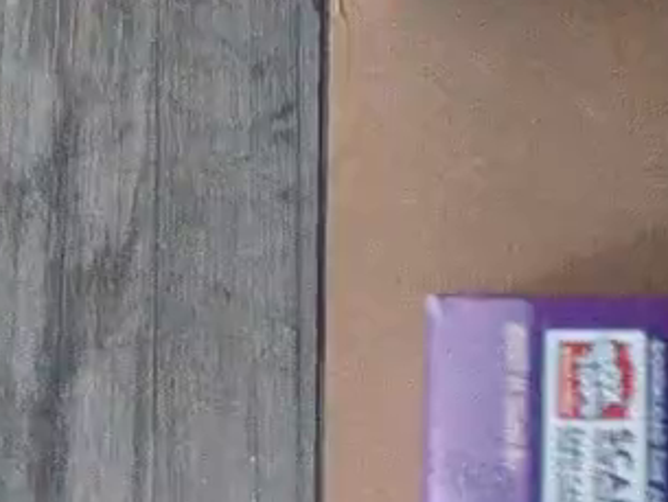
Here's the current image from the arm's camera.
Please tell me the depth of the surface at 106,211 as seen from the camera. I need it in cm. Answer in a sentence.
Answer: The surface at 106,211 lies at roughly 44.5 cm from the camera.
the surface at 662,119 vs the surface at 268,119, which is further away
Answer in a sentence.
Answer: Between the surface at 268,119 and the surface at 662,119, the one that lies farther from the camera is the surface at 268,119.
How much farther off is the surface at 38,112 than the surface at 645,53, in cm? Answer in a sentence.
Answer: The depth gap between the surface at 645,53 and the farther surface at 38,112 is 8.5 cm.
